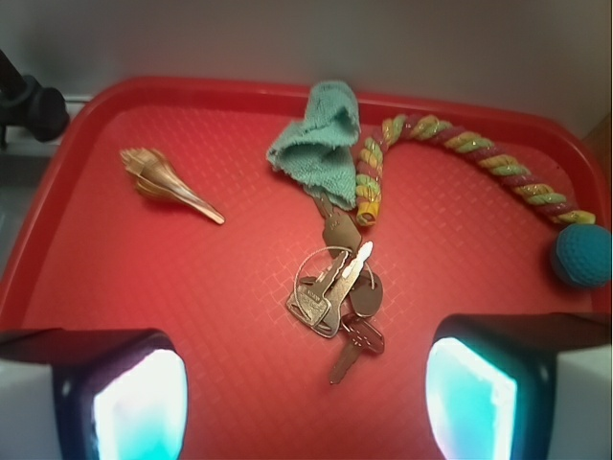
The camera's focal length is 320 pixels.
Report the depth value at the cloth at 321,144. Report lengths in millimetres. No need to be exact.
Answer: 207 mm.
Which is closer: the blue ball at 581,253, point 266,105?
Answer: The blue ball at 581,253.
Which is closer: point 234,107, point 578,263?
Answer: Point 578,263.
Compute the depth of point 300,232 in camera coordinates. Report lengths in millimetres. No need to be exact.
Answer: 211 mm.
Checking: how far is point 24,68 from my camera right now? Report lengths in millimetres. No need to be exact.
Answer: 256 mm.
At what distance from the camera does point 108,186 appear? Report lengths in millimetres. No need to be exact.
Answer: 234 mm.
How far off is point 364,332 from whoever took this picture? Report lengths in millimetres. No need to be exact.
Answer: 181 mm.
